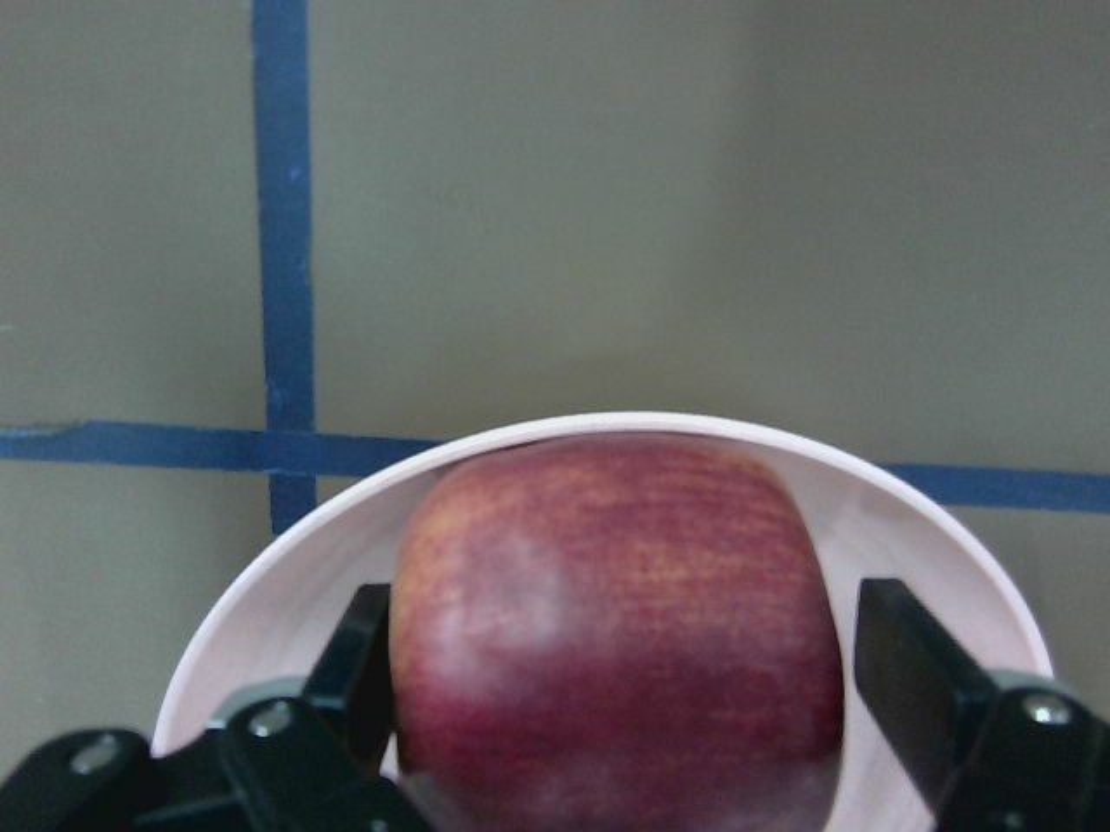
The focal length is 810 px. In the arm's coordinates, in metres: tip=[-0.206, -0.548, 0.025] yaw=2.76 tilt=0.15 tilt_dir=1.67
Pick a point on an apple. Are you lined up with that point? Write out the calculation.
Apple: pixel (614, 650)
Going straight down, the gripper lands at: (627, 609)
Gap right in the picture: about -0.007 m
Gap up in the picture: about 0.024 m, ignoring height (the point only appears below the landing spot because of the viewpoint)
Picture right, in the arm's axes = (cos(yaw), sin(yaw)) = (cos(2.76), sin(2.76)) = (-0.928, 0.372)
Picture up, in the arm's axes = (-sin(yaw), cos(yaw)) = (-0.372, -0.928)
Move = gap right * picture right + gap up * picture up = -0.007 * (-0.928, 0.372) + 0.024 * (-0.372, -0.928) = (-0.002, -0.025) m
New position = tip + move = (-0.206, -0.548) + (-0.002, -0.025) = (-0.208, -0.573) m
Distance to move = sqrt((-0.002)^2 + (-0.025)^2) = 0.025 m
Lined up (within 0.02 m)? 0.025 >= 0.02, so no
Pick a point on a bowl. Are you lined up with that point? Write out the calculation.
Bowl: pixel (873, 527)
Going straight down, the gripper lands at: (627, 609)
Gap right in the picture: about 0.052 m
Gap up in the picture: about 0.010 m
Picture right, in the arm's axes = (cos(yaw), sin(yaw)) = (cos(2.76), sin(2.76)) = (-0.928, 0.372)
Picture up, in the arm's axes = (-sin(yaw), cos(yaw)) = (-0.372, -0.928)
Move = gap right * picture right + gap up * picture up = 0.052 * (-0.928, 0.372) + 0.010 * (-0.372, -0.928) = (-0.052, 0.010) m
New position = tip + move = (-0.206, -0.548) + (-0.052, 0.010) = (-0.258, -0.538) m
Distance to move = sqrt((-0.052)^2 + 0.010^2) = 0.053 m
Lined up (within 0.02 m)? 0.053 >= 0.02, so no
